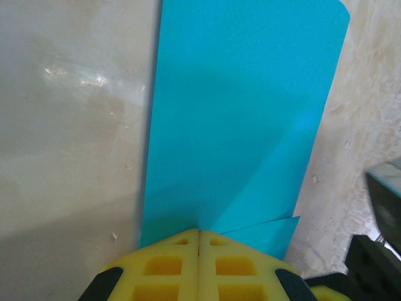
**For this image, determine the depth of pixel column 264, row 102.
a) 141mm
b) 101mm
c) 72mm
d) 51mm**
b

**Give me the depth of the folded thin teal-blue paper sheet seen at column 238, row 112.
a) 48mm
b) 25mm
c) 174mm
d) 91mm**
d

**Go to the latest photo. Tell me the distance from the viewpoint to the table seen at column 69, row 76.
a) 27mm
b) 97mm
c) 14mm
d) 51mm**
d

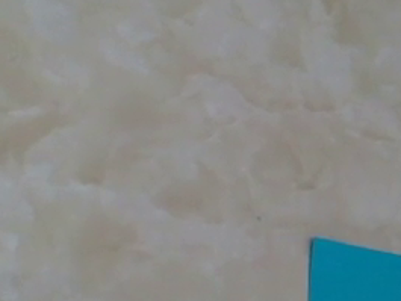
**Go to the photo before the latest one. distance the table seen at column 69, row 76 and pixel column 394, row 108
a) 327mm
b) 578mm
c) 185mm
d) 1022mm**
a

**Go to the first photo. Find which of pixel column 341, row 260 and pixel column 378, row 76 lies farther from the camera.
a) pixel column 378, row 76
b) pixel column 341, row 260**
b

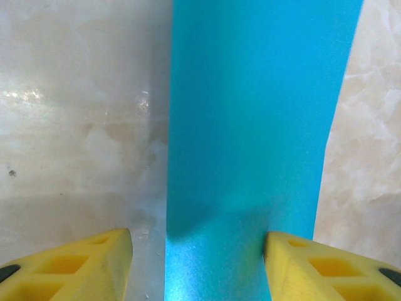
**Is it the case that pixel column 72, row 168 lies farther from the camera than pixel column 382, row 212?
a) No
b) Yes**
a

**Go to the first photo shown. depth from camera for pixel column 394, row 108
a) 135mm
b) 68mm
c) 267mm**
c

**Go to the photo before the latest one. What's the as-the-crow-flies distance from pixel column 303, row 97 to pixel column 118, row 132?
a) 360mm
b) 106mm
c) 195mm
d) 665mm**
b

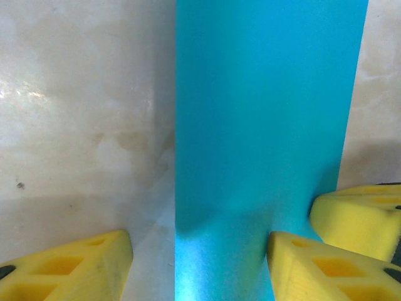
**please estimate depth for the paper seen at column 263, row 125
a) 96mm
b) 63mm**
a

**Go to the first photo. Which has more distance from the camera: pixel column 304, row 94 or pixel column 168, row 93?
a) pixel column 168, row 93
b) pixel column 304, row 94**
b

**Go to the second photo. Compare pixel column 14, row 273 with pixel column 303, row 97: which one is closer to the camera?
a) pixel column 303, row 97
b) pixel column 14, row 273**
b

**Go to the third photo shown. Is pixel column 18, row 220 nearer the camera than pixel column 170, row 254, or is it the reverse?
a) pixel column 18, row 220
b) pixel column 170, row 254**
a

